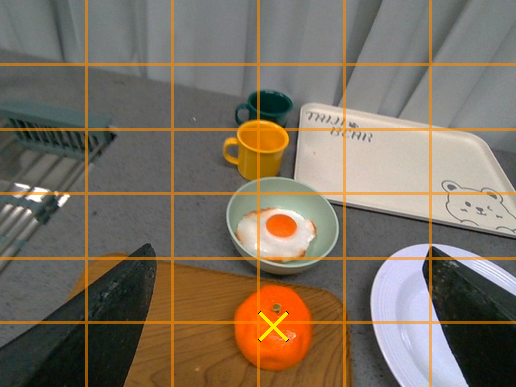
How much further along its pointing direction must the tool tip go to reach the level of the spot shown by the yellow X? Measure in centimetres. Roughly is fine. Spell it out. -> Eleven centimetres.
